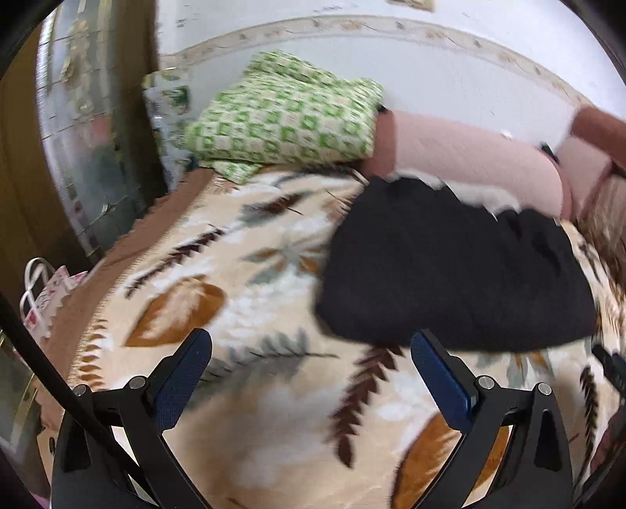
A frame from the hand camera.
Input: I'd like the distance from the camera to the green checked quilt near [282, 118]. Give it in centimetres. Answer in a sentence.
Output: Measured from the camera, the green checked quilt near [282, 118] is 49.4 centimetres away.
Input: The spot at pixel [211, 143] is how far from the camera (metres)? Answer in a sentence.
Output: Seen from the camera, the spot at pixel [211, 143] lies at a depth of 0.558 metres.
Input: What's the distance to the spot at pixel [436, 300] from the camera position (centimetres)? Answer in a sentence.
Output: From where the picture was taken, the spot at pixel [436, 300] is about 20.2 centimetres away.
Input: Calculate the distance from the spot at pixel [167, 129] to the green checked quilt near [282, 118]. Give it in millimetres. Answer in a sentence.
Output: The distance separating the spot at pixel [167, 129] and the green checked quilt near [282, 118] is roughly 541 millimetres.
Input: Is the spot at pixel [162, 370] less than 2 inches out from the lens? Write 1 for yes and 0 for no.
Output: 0
